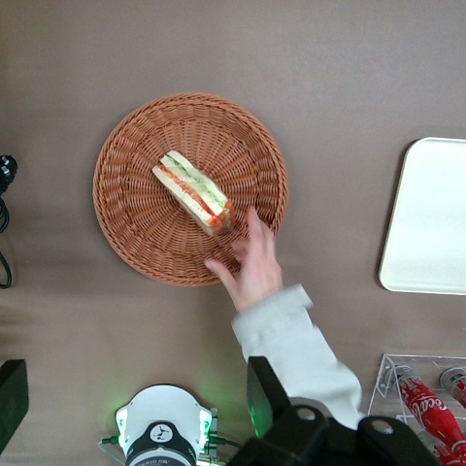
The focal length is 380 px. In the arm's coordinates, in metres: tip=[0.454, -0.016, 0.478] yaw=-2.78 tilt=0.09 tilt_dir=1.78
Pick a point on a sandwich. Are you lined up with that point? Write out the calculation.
Sandwich: at (195, 191)
Spot straight below the gripper: (179, 205)
Offset right in the picture: about 0.023 m
Offset up in the picture: about 0.023 m
Picture right, in the arm's axes = (cos(yaw), sin(yaw)) = (cos(-2.78), sin(-2.78)) = (-0.935, -0.354)
Picture up, in the arm's axes = (-sin(yaw), cos(yaw)) = (0.354, -0.935)
Move = offset right * picture right + offset up * picture up = 0.023 * (-0.935, -0.354) + 0.023 * (0.354, -0.935) = (-0.013, -0.030) m
Target = tip + move = (0.454, -0.016) + (-0.013, -0.030) = (0.441, -0.046) m
Distance to move = sqrt((-0.013)^2 + (-0.030)^2) = 0.033 m
Lined up (within 0.02 m)? 0.033 >= 0.02, so no
